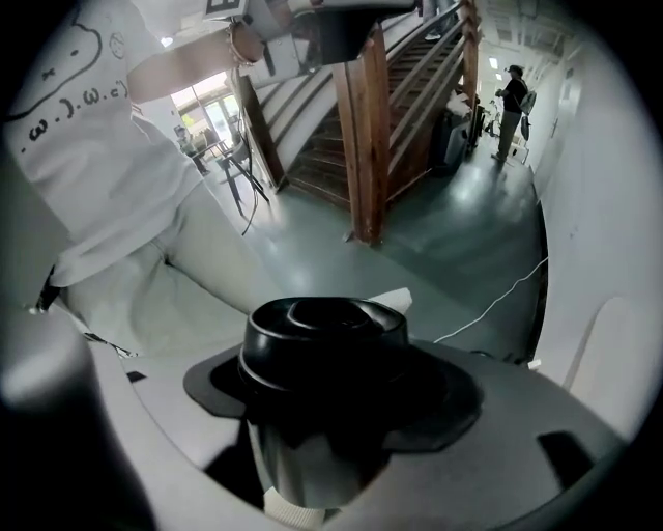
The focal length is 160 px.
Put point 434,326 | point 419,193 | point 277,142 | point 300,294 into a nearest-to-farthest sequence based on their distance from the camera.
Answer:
point 434,326 < point 300,294 < point 419,193 < point 277,142

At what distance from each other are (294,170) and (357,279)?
1715mm

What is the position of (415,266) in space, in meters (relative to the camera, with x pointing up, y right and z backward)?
(-0.033, 0.587, -0.971)

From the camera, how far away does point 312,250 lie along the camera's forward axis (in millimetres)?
1246

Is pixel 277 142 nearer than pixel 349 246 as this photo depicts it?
No

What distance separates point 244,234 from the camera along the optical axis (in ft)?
5.15

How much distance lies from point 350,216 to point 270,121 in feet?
4.90

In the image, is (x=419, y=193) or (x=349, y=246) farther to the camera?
(x=419, y=193)

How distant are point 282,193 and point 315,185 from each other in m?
0.59

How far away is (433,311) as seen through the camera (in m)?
0.78

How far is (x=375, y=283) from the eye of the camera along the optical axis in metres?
0.97

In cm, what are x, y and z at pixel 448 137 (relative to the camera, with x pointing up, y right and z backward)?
(129.0, 124.6, -113.5)

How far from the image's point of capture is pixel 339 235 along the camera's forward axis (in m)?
1.27

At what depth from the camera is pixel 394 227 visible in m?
1.20

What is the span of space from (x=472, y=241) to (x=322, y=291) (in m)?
1.22

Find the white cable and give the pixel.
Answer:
[496, 301]

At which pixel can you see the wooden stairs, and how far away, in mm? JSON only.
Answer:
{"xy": [368, 134], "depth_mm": 535}

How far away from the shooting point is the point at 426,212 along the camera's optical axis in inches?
48.20

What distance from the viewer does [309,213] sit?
5.022ft
